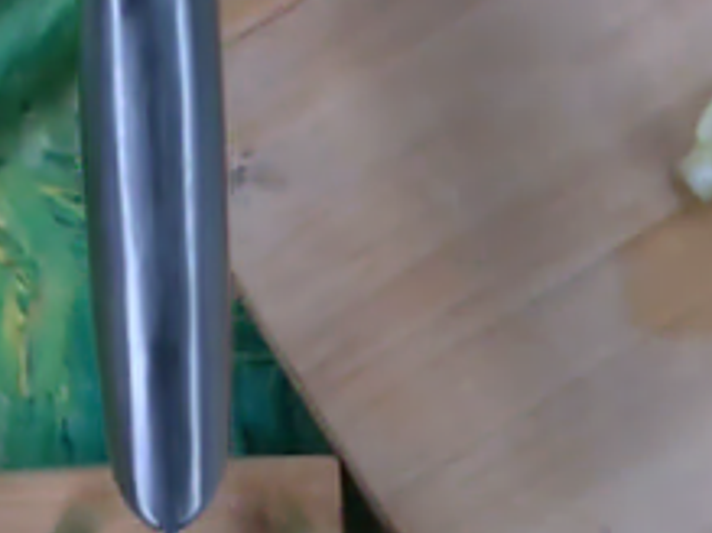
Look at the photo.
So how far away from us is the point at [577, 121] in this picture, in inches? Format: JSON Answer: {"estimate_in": 13}
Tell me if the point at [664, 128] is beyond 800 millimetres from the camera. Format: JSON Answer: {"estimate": false}
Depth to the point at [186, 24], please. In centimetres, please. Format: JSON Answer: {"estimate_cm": 16}
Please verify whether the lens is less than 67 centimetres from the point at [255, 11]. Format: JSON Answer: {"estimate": true}
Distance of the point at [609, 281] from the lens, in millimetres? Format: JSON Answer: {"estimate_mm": 323}
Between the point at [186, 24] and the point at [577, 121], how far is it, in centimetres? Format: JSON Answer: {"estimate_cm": 18}
